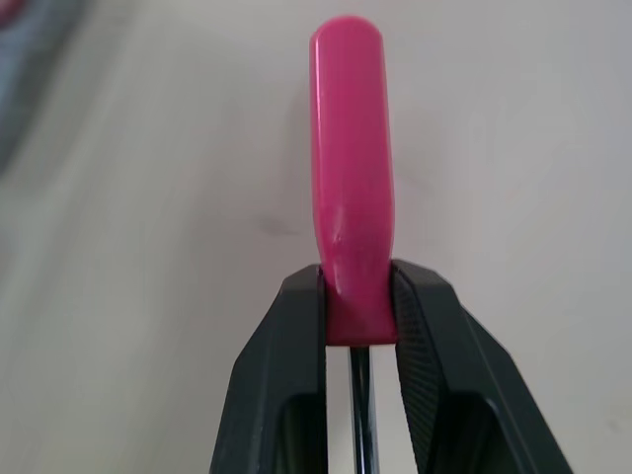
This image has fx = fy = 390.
Along the camera's viewing axis, the screwdriver at 351,179 is 9.2 cm out.
The spot at 367,335 is more remote from the camera than the spot at 253,366 by 2.0 cm.
Judging by eye, the spot at 32,142 is 15.8 cm from the camera.
The picture puts the spot at 119,93 at a depth of 16.6 cm.
The z-distance from the camera to the spot at 120,38 is 16.7 cm.
The camera is separated from the spot at 232,389 by 6.1 cm.
